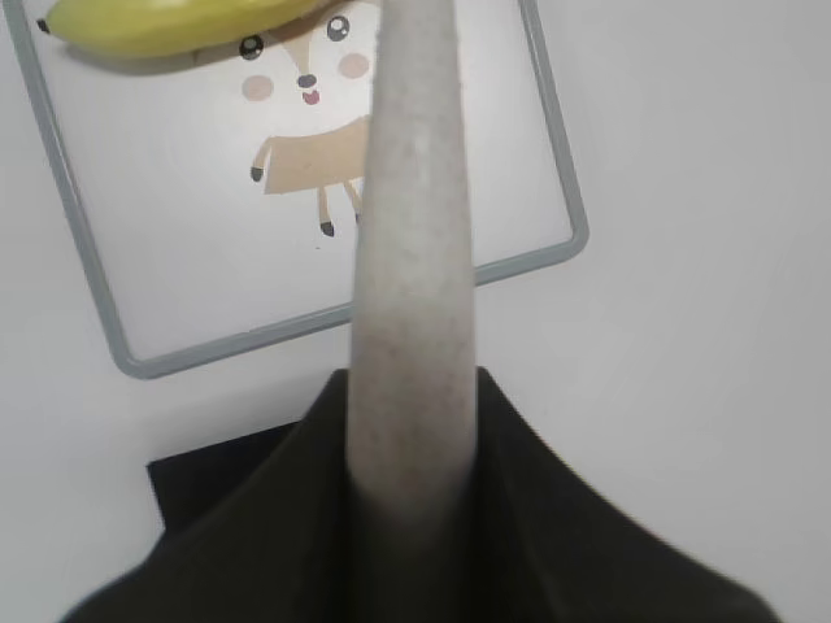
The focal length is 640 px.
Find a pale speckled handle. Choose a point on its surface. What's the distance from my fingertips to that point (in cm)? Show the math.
Where the fingertips would meet: at (412, 421), depth ≈ 12.1 cm
Pale speckled handle: at (410, 440), depth ≈ 8.6 cm
Forward = object depth - fingertip depth = 8.6 - 12.1 = -3.5 cm
Right of the fingertips ≈ 0.0 cm
Down from the fingertips ≈ -0.5 cm
Total distance = √(forward² + right² + down²) = √((-3.5)² + 0.0² + (-0.5)²) = 3.5 cm
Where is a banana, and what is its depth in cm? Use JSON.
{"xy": [122, 29], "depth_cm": 24.3}
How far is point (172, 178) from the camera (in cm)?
27.7
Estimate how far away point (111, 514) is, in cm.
29.2
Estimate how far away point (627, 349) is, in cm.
31.1
